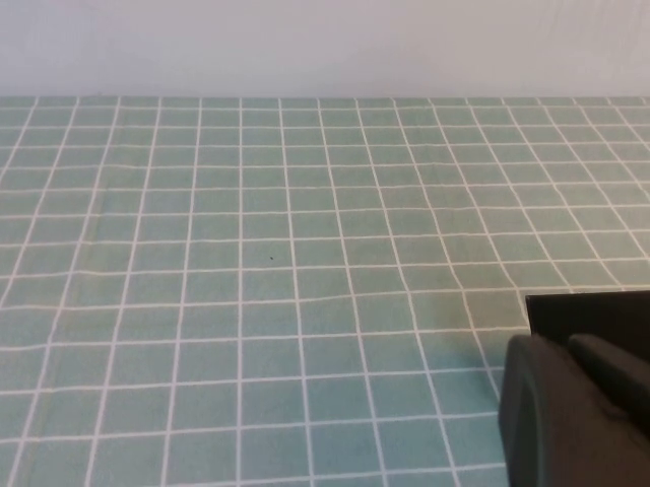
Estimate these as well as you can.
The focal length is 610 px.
### Give the pixel coordinates of the pale wall.
column 325, row 46

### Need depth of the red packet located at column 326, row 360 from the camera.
No red packet in this image.

### how far away is the surface at column 186, row 229 from the surface at column 492, row 43
Roughly 427 mm.

